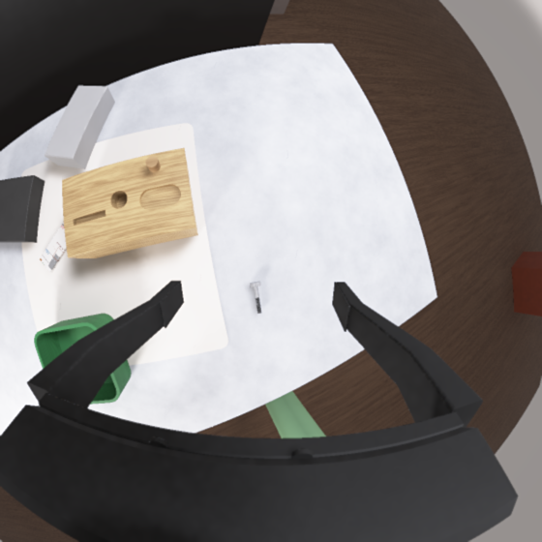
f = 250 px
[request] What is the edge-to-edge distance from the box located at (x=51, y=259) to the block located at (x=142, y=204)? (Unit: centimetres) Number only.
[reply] 2.6
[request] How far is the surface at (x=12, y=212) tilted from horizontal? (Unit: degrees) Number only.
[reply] 0
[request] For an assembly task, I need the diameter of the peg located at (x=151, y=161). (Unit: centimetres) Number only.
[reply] 1.2
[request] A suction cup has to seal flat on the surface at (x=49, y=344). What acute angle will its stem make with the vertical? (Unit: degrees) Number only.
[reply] 90
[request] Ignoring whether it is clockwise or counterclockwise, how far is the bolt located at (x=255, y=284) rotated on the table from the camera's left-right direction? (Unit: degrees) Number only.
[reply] 81
